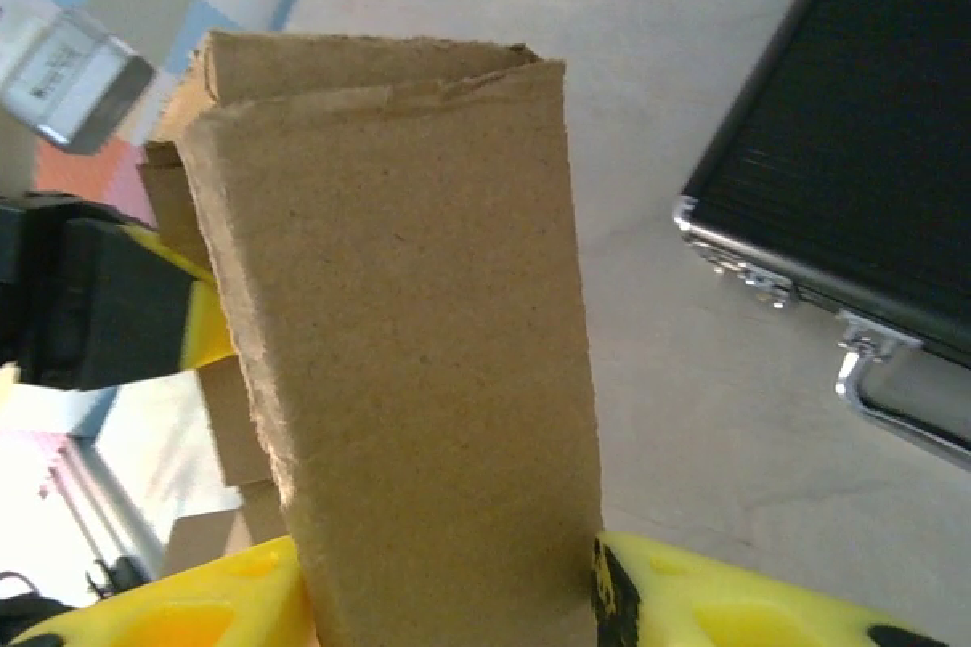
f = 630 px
Suppose you trimmed away the left half of the picture. Would most of the black case @ (827,193) remain? -> yes
If you had to nudge the metal handle @ (872,342) out of the gripper's reach, which direction, left or right, in the camera frame would you nudge it? -> right
In the camera view, which side of the metal handle @ (872,342), right or left, faces toward the gripper? -> left
To push the black case @ (827,193) off the nearer of the photo's left and right edges, which side of it do I poke, right or left? -> left
